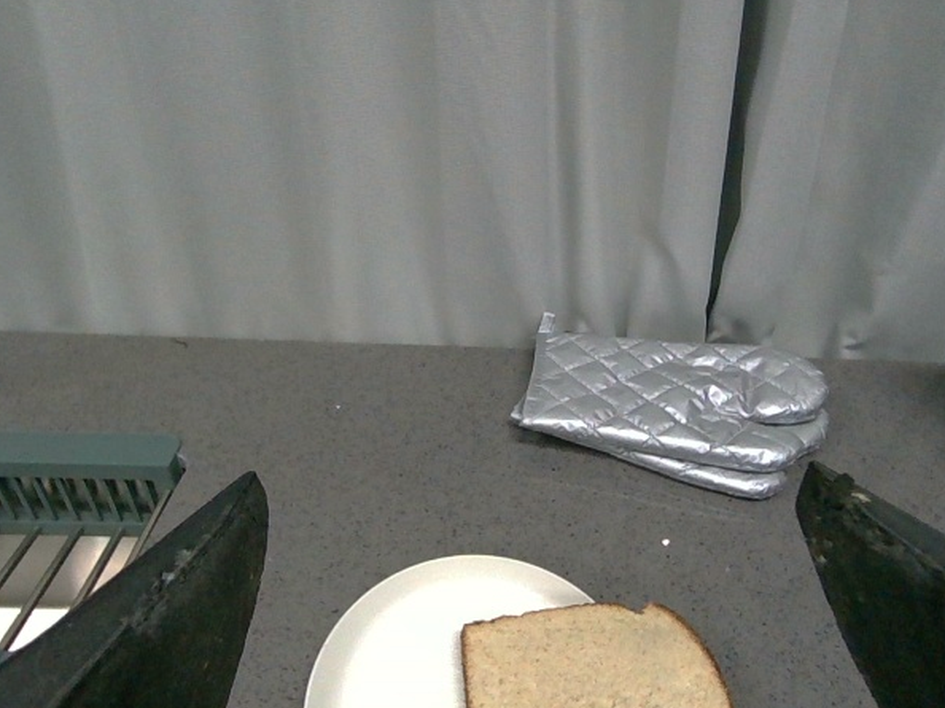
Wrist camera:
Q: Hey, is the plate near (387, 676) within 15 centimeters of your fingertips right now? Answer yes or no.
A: no
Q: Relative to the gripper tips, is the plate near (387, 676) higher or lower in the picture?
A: In the picture, the plate near (387, 676) appears lower than the gripper tips.
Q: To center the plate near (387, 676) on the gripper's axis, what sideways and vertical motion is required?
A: The gripper should go 5.5 centimeters left and 26.7 centimeters down.
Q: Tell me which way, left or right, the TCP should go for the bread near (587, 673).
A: The answer is right.
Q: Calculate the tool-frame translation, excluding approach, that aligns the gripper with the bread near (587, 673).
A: It's 5.7 centimeters right and 24.7 centimeters down.
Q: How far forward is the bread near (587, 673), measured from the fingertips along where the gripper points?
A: 13.7 centimeters forward.
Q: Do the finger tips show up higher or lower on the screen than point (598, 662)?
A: In the picture, the finger tips appear higher than point (598, 662).
